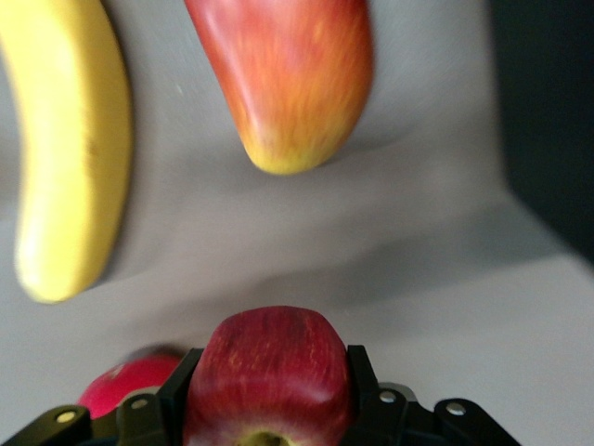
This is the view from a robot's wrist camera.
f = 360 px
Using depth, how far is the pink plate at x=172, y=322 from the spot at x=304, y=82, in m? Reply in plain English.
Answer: I can't answer that: there isn't a pink plate in the photo.
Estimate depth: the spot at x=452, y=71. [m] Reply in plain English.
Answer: It's roughly 0.159 m from the lens.
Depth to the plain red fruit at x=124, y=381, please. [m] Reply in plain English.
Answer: It's roughly 0.199 m from the lens.
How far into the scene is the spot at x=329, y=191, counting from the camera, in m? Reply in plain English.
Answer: Roughly 0.184 m from the viewpoint.
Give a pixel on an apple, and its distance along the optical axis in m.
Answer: x=270, y=372, 0.117 m
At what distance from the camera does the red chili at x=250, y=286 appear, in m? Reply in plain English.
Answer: This image doesn't seem to have a red chili in it.
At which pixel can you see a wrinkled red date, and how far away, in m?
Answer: This image doesn't seem to have a wrinkled red date in it.
